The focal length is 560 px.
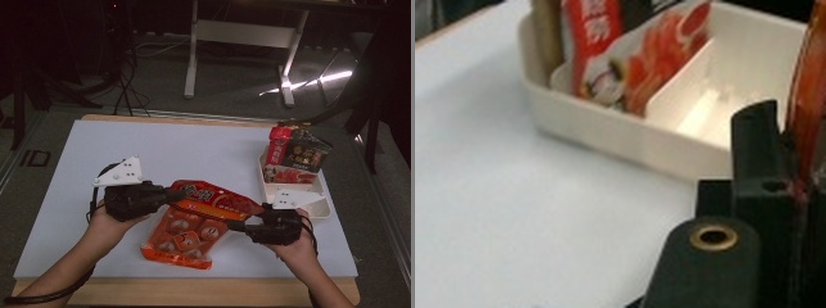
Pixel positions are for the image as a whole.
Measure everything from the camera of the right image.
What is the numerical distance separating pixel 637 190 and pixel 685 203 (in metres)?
0.038

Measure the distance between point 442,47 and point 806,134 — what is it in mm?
546

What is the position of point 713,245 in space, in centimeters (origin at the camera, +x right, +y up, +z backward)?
(1.2, -1.2, -7.3)

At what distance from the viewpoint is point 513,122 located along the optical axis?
49.3 centimetres

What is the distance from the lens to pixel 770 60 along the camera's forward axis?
0.468m

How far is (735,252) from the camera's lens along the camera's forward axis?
6.9cm

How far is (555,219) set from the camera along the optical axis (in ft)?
1.332

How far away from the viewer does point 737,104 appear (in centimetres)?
50.0

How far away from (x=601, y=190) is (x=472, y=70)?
0.205m

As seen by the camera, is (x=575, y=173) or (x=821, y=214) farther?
(x=575, y=173)

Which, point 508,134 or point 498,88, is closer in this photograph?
point 508,134

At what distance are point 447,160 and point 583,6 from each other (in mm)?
159

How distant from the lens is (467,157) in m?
0.456

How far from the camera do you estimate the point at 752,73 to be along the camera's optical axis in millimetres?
482

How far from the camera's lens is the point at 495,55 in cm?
57.7

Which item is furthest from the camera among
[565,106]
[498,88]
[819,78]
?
[498,88]

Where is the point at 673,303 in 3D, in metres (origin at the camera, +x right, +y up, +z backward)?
(0.006, -0.016, -0.061)
